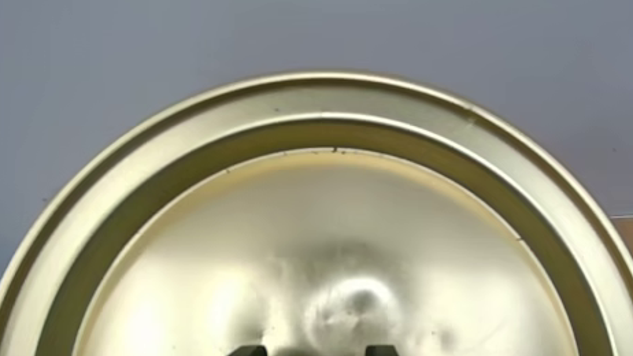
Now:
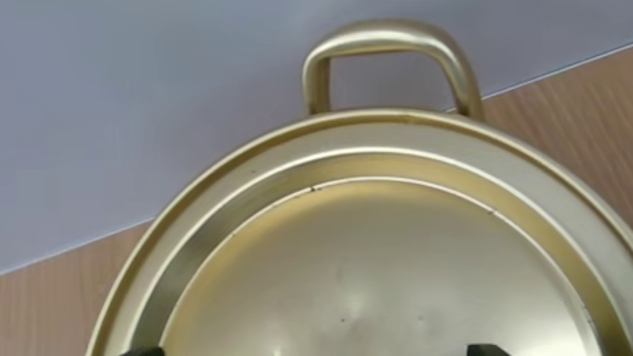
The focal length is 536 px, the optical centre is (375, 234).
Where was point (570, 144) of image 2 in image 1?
hidden
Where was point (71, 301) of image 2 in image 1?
hidden
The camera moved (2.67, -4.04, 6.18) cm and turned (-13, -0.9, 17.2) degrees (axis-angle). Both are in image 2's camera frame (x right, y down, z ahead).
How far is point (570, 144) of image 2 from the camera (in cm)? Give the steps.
Same point in image 1: hidden, so can't triangulate
Depth by eye ≈ 21.2 cm
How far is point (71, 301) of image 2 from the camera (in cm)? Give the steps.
Same point in image 1: hidden, so can't triangulate
Depth by eye ≈ 26.8 cm
